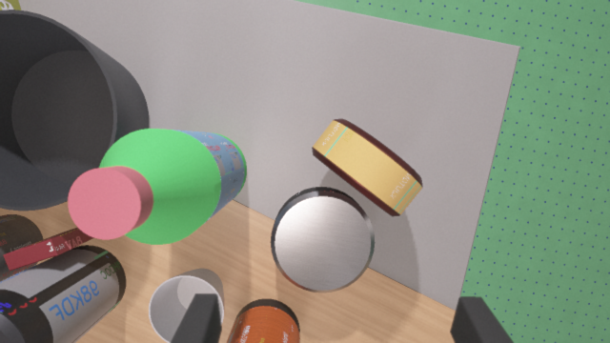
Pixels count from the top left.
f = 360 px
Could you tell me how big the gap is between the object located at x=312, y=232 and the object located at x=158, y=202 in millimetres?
About 38 millimetres.
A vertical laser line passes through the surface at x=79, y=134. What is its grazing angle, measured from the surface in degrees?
About 90°.
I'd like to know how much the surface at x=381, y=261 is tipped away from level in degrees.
About 0°.
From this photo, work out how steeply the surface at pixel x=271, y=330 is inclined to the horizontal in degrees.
About 90°.
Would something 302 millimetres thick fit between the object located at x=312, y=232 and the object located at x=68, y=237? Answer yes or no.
No.
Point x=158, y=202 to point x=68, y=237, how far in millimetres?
About 154 millimetres.
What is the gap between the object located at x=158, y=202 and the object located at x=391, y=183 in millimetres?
About 58 millimetres.
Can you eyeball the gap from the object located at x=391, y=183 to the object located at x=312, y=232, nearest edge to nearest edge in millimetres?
About 9 millimetres.
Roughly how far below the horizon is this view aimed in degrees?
About 85°.
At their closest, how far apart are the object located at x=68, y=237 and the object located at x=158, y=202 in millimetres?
About 73 millimetres.
